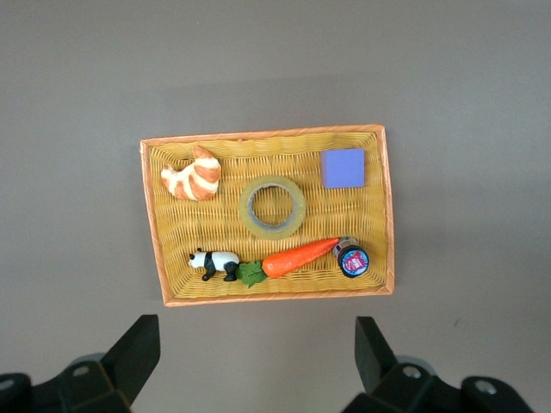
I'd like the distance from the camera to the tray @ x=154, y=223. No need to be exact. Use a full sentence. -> The tray @ x=154, y=223 has a depth from the camera of 55 centimeters.
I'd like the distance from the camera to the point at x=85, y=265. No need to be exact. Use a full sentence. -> The point at x=85, y=265 has a depth from the camera of 63 centimeters.
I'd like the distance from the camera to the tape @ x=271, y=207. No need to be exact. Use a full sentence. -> The tape @ x=271, y=207 has a depth from the camera of 61 centimeters.
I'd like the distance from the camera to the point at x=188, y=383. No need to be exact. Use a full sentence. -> The point at x=188, y=383 has a depth from the camera of 66 centimeters.
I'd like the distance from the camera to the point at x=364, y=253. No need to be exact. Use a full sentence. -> The point at x=364, y=253 has a depth from the camera of 53 centimeters.
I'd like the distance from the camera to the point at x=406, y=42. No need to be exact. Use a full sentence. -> The point at x=406, y=42 has a depth from the camera of 57 centimeters.
